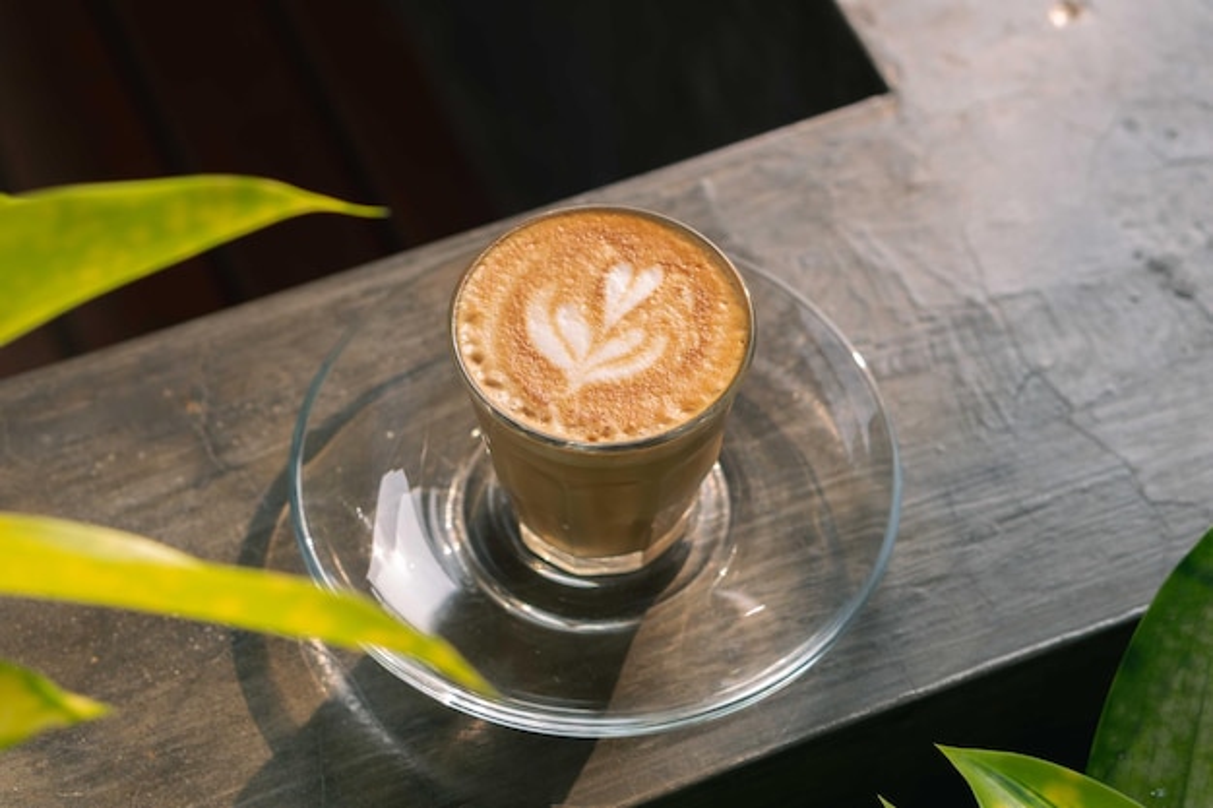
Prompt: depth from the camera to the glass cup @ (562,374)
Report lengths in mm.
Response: 523mm

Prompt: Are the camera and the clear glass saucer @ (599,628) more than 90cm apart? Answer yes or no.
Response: No

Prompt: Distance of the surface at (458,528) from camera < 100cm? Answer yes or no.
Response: Yes

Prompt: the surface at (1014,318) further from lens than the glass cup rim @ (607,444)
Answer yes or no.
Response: Yes

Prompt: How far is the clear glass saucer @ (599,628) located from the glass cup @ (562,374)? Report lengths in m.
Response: 0.07m

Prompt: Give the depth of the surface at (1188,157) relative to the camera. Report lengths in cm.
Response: 63cm

